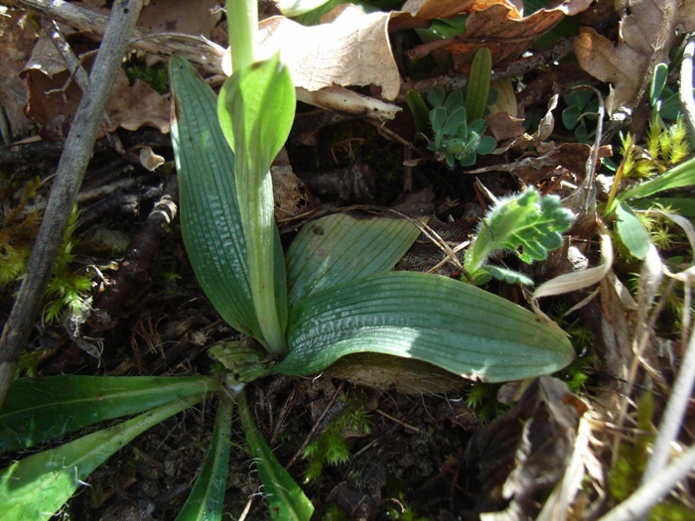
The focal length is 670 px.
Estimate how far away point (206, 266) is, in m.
0.172
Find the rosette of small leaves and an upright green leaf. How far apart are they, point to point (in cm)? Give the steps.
Rosette of small leaves: at (456, 130), depth ≈ 17.5 cm
Upright green leaf: at (254, 189), depth ≈ 14.4 cm
Offset across the image ≈ 5.2 cm
Depth offset = 17.5 − 14.4 = 3.1 cm
Straight-line distance = √(offset across the image² + depth offset²) = √(5.2² + 3.1²) = 6.1 cm
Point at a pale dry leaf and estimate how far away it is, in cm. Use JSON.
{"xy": [335, 51], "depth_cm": 16.9}
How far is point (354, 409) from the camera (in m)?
0.156
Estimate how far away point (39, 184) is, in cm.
18.6
